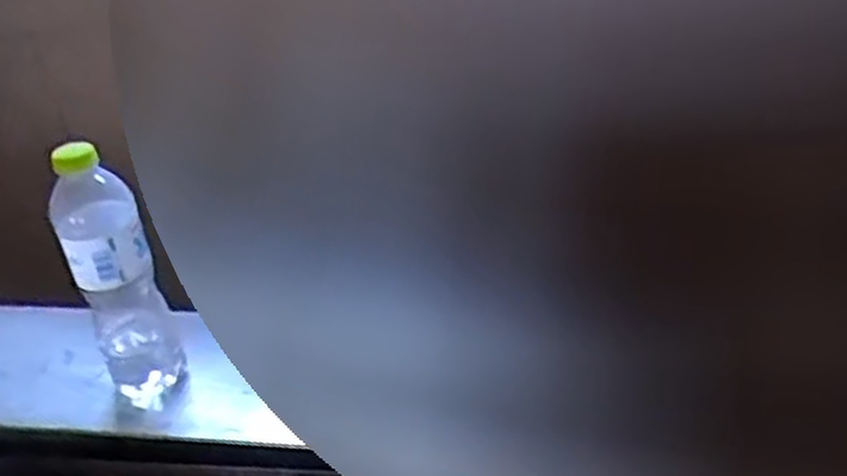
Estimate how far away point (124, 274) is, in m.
0.72
